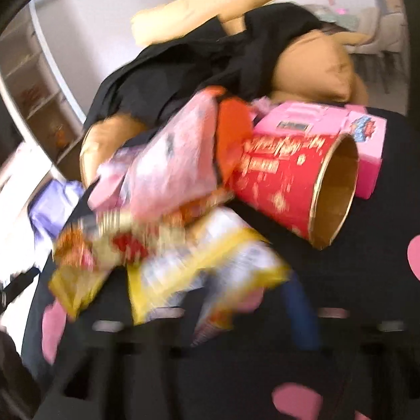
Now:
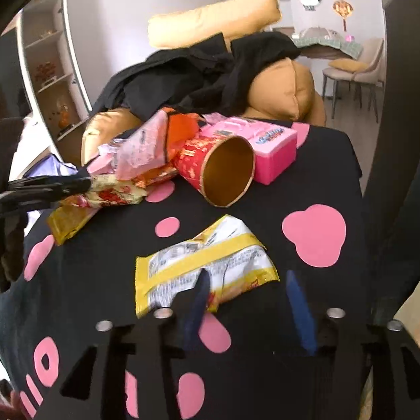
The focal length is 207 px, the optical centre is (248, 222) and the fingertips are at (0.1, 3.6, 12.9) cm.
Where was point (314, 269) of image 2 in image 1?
out of view
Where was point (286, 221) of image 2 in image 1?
[410, 254]
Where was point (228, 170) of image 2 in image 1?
[331, 188]
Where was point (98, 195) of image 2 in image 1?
[110, 246]
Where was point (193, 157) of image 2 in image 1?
[277, 174]
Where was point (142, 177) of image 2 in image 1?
[179, 212]
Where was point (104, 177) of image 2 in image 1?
[113, 215]
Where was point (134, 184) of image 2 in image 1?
[165, 225]
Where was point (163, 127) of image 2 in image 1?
[210, 123]
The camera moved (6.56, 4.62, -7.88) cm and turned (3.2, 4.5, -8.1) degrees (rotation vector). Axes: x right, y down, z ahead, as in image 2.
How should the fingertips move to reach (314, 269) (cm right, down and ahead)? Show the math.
In image 1: out of view, so can't triangulate
Estimated depth ≈ 16.3 cm
Right of the camera ≈ 5.5 cm
Down from the camera ≈ 3.9 cm
Offset = (right, down, depth) − fingertips = (5.5, 3.9, 16.3) − (0.1, 3.6, 12.9) = (5.4, 0.3, 3.4) cm
Between the fingers? no
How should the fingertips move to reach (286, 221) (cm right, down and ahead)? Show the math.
In image 1: (410, 254)
Lens distortion: too large to triangulate
Estimated depth ≈ 19.9 cm
Right of the camera = (x − centre x) × depth ÷ focal length = (286 − 248) × 19.9 ÷ 207 = 3.7 cm
Down from the camera = (y − centre y) × depth ÷ focal length = (221 − 222) × 19.9 ÷ 207 = -0.1 cm
Offset = (right, down, depth) − fingertips = (3.7, -0.1, 19.9) − (0.1, 3.6, 12.9) = (3.6, -3.7, 7.0) cm
Between the fingers? no
